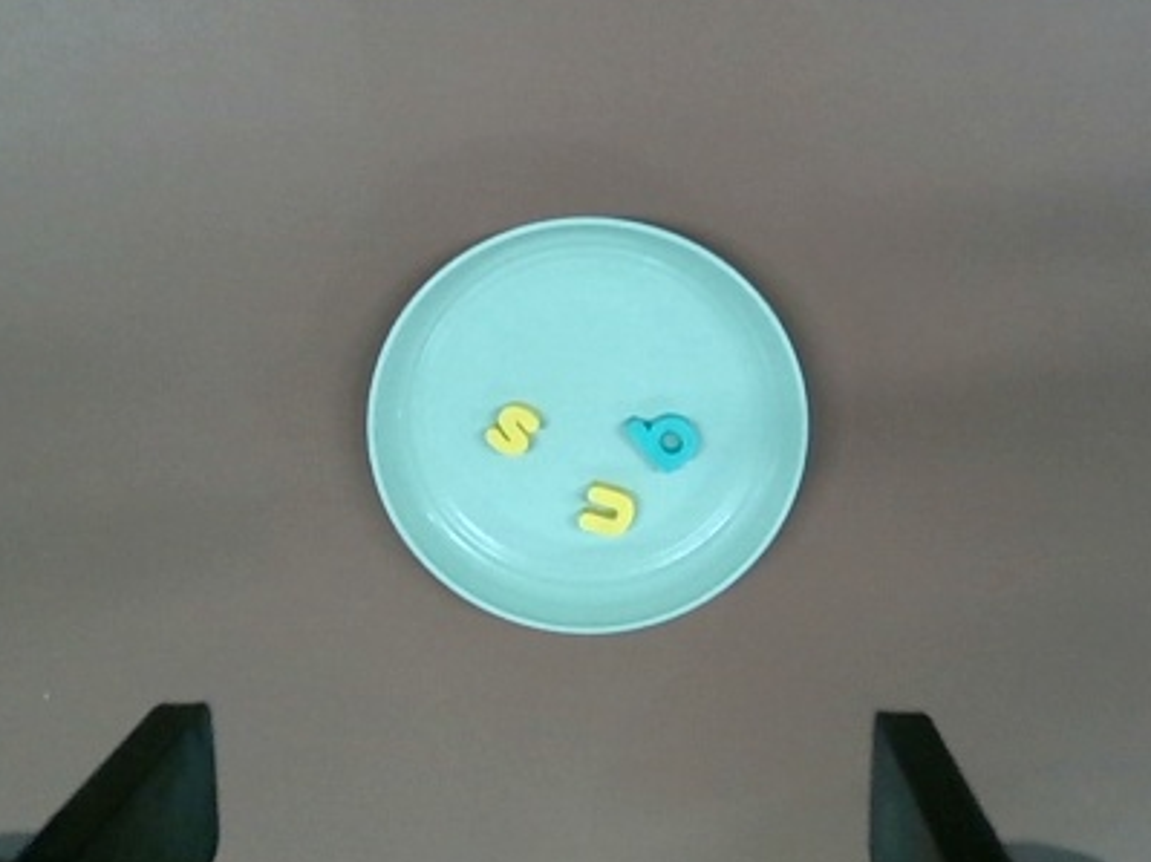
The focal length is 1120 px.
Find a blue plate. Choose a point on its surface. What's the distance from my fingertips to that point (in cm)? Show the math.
Where the fingertips would meet: at (553, 736), depth ≈ 16.4 cm
Blue plate: at (584, 390), depth ≈ 52.2 cm
Forward = object depth - fingertip depth = 52.2 - 16.4 = 35.8 cm
Right of the fingertips ≈ -0.9 cm
Down from the fingertips ≈ -3.2 cm
Straight-line distance = √(forward² + right² + down²) = √(35.8² + (-0.9)² + (-3.2)²) = 36.0 cm
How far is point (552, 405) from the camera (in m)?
0.52
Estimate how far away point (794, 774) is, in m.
0.58
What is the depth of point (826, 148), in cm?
49.8
